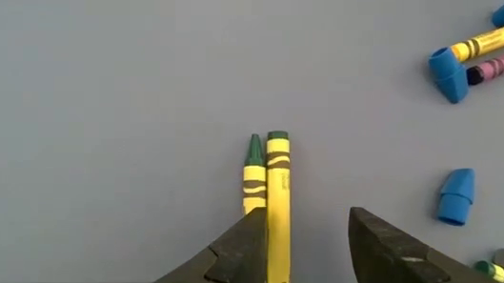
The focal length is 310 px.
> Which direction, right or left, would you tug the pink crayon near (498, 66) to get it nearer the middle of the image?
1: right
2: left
2
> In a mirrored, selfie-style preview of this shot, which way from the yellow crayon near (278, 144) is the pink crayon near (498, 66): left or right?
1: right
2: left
2
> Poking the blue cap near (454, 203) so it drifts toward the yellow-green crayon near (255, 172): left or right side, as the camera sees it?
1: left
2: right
2
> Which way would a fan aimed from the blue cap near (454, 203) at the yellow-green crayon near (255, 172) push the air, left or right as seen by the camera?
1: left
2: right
1
